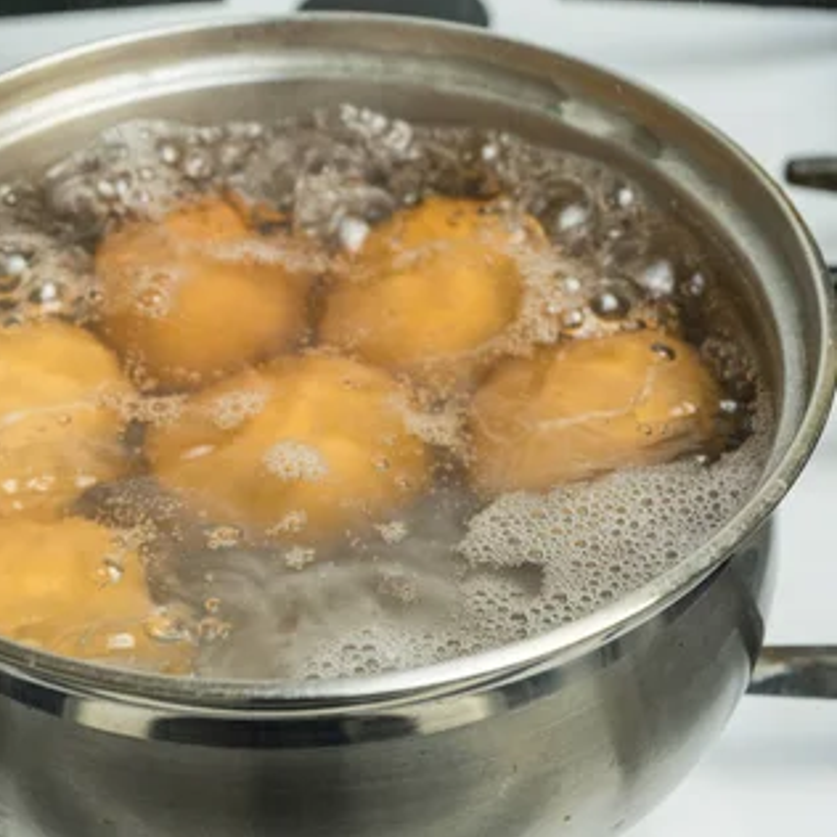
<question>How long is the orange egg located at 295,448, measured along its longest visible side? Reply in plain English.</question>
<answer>around 58 mm</answer>
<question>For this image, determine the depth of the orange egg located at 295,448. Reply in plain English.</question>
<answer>Roughly 595 mm from the viewpoint.</answer>
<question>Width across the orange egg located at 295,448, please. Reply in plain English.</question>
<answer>Maybe 38 mm.</answer>
